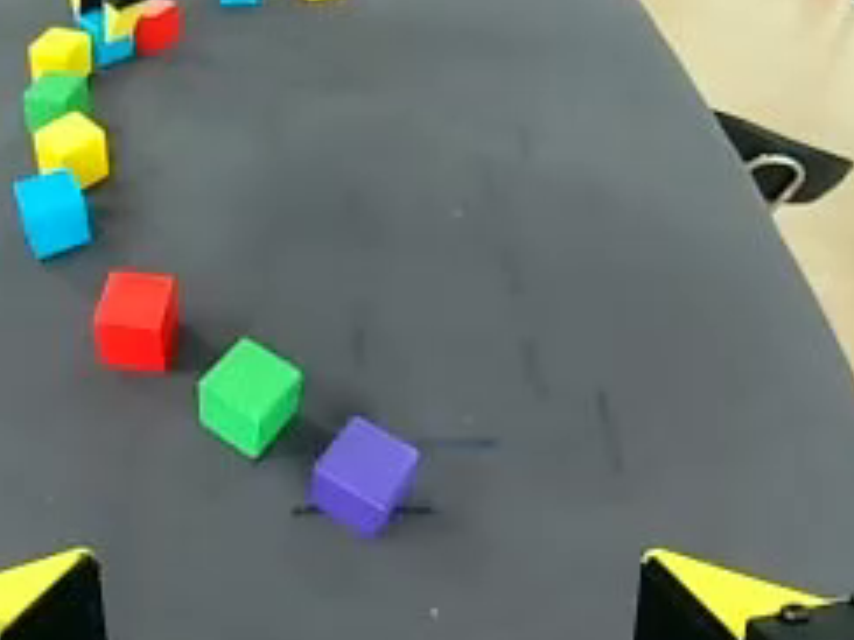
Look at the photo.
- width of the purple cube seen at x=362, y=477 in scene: 1.3 inches
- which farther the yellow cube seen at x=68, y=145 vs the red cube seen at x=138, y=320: The yellow cube
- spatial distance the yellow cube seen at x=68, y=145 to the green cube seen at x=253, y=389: 7.4 inches
